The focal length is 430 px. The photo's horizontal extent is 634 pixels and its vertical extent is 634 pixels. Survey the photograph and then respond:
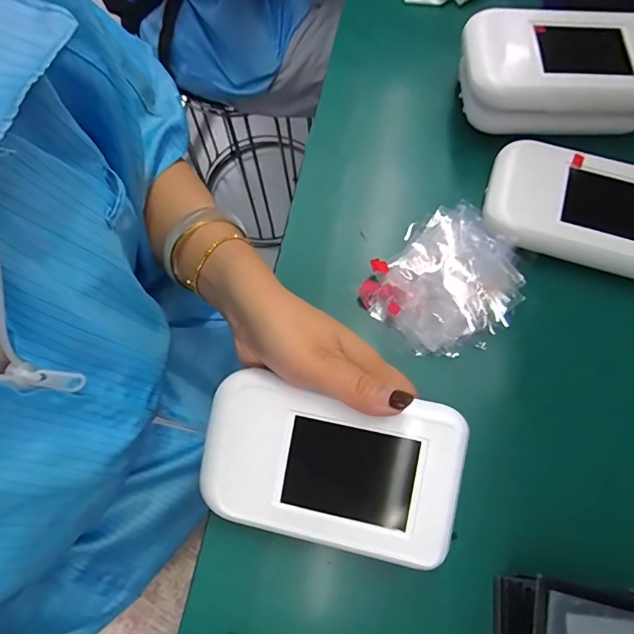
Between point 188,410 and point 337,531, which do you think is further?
point 188,410

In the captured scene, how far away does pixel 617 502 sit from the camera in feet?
0.96

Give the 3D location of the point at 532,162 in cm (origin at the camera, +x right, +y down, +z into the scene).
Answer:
(17.6, -12.5, 34.5)

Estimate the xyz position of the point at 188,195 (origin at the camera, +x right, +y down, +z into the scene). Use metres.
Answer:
(-0.098, -0.092, 0.338)

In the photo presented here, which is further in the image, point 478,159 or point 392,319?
point 478,159

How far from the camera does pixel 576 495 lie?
0.31 m

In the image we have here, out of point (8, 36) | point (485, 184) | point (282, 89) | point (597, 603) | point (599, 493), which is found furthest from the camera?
point (282, 89)

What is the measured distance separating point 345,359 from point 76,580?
0.29 meters

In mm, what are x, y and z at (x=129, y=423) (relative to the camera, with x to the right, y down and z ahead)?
(-111, 65, 258)

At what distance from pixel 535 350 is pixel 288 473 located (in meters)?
0.22

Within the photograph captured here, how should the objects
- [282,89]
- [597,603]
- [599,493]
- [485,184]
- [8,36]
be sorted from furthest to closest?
[282,89]
[485,184]
[599,493]
[597,603]
[8,36]

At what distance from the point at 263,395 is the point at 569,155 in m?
0.30

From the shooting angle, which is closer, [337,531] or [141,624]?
[337,531]

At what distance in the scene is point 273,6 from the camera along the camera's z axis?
2.086 feet

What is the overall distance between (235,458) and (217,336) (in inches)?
7.09

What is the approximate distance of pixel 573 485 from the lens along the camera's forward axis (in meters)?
0.31

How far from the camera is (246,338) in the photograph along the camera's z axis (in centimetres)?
26.5

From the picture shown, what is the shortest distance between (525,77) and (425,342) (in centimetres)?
22.1

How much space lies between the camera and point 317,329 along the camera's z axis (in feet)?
0.81

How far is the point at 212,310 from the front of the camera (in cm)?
44.0

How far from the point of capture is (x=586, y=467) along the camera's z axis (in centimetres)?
30.9

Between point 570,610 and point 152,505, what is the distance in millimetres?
309

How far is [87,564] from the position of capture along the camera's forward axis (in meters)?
0.34
